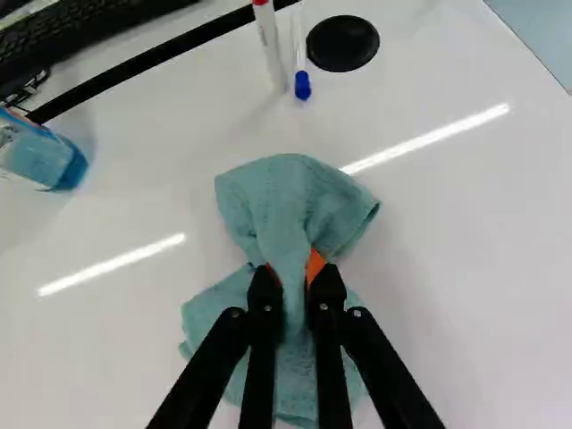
**Depth of pixel column 153, row 26 from the viewer?**
From the viewpoint of this photo, pixel column 153, row 26 is 11.9 inches away.

**How far do you reckon pixel column 488, row 143 is from pixel column 317, row 71?**
Measured point to point, pixel column 488, row 143 and pixel column 317, row 71 are 8.0 inches apart.

**Need depth of pixel column 463, row 403 from the camera.**
The distance between the lens and pixel column 463, row 403 is 6.6 inches.

**what depth is pixel column 317, row 71 at**
The picture puts pixel column 317, row 71 at a depth of 10.1 inches.

**What's the distance to pixel column 294, row 121 from the camera position?**
Seen from the camera, pixel column 294, row 121 lies at a depth of 9.6 inches.

**How far away does pixel column 488, row 143 sit from the point where this was shot?**
Pixel column 488, row 143 sits 8.4 inches from the camera.

**Of pixel column 118, row 108 and pixel column 350, row 121, which has the smaller depth?**
Comparing pixel column 118, row 108 and pixel column 350, row 121, the smaller distance from the camera belongs to pixel column 350, row 121.

